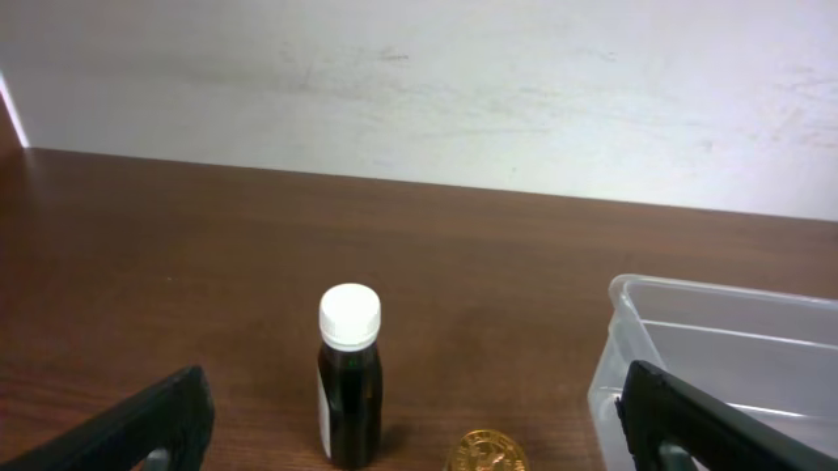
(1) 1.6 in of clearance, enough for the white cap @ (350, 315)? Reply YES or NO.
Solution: YES
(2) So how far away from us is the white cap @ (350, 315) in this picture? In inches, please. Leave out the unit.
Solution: 7.9
